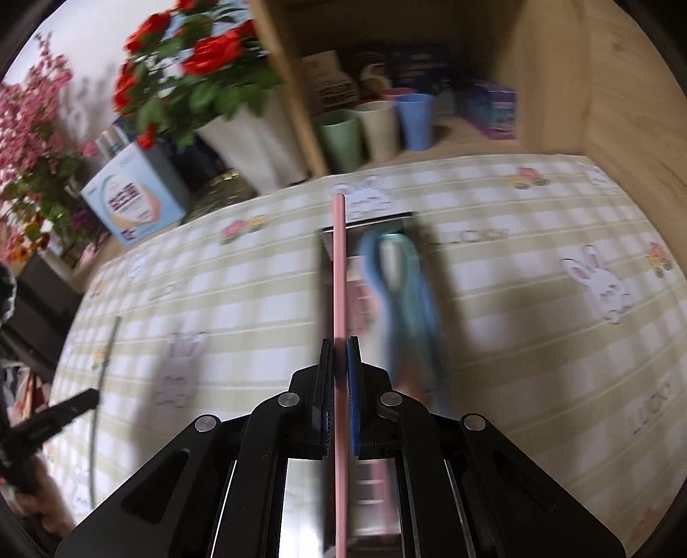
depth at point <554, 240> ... 22.3cm
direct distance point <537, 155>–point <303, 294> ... 45.7cm
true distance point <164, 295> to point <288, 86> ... 34.9cm
